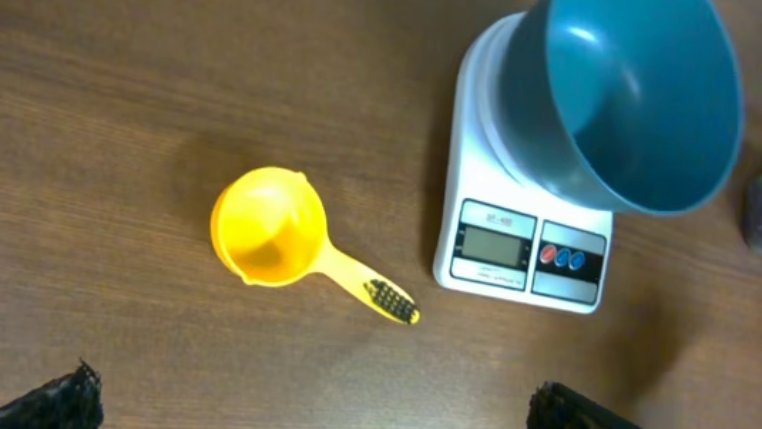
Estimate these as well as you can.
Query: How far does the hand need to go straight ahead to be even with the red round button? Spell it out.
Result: Twenty-three centimetres
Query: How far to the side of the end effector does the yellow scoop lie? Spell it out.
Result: Left: three centimetres
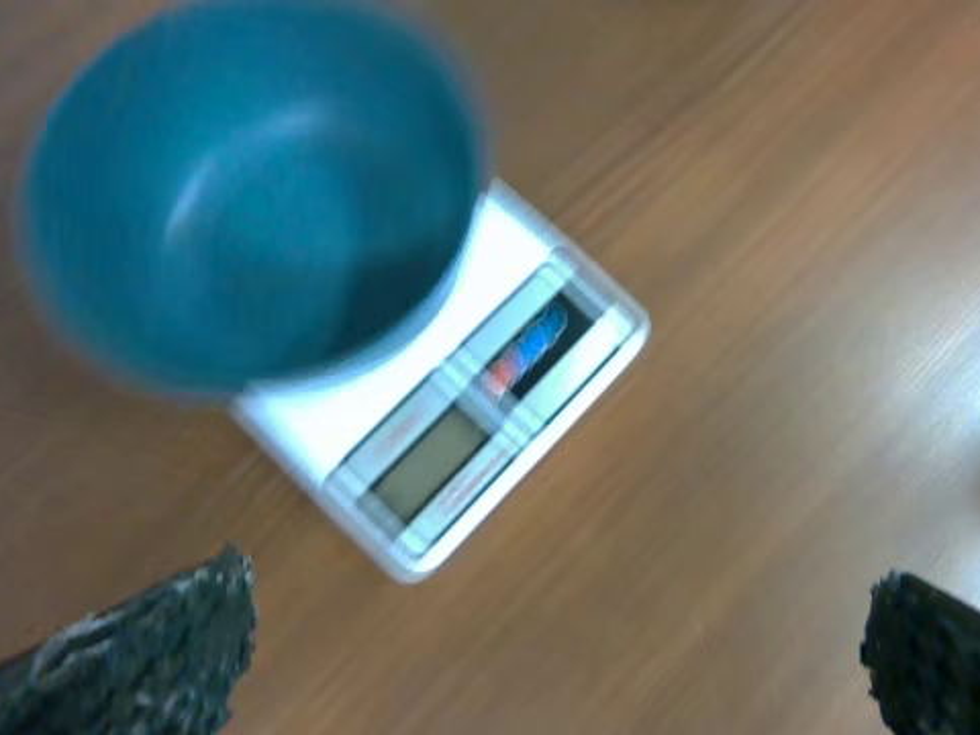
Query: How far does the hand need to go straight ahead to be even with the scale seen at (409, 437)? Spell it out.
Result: Eighteen centimetres
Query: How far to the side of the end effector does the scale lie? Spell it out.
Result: Left: seven centimetres
